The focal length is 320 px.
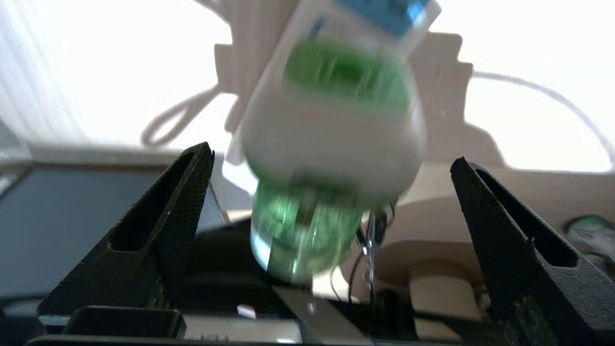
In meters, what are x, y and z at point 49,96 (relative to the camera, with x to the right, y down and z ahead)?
(-0.177, -0.053, 0.218)

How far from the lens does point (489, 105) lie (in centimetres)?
18.7

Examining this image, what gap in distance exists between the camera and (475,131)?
20.0 centimetres

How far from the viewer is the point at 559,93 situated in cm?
17.7

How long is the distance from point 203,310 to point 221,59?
29.1cm

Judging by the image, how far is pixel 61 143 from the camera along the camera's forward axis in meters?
0.248

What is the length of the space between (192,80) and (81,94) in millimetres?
82

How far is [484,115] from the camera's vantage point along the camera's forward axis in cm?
19.2

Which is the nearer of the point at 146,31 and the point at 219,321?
the point at 146,31

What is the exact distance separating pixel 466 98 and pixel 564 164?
97 millimetres

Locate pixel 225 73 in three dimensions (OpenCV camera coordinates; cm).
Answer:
(-5.0, -6.0, 19.3)

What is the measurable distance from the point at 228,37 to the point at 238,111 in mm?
48

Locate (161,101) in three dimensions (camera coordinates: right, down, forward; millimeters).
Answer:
(-97, -48, 212)

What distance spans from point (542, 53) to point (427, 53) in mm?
57

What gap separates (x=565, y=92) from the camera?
0.576ft

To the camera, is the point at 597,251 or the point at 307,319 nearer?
the point at 307,319

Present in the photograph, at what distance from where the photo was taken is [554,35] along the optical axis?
156 mm

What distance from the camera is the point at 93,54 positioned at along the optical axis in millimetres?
193

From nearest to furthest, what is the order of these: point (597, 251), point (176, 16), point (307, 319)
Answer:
1. point (176, 16)
2. point (307, 319)
3. point (597, 251)

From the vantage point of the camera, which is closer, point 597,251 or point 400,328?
point 400,328

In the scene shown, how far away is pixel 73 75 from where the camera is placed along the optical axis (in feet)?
0.673

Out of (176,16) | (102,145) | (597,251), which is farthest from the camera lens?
(597,251)

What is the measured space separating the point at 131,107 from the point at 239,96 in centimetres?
7.9
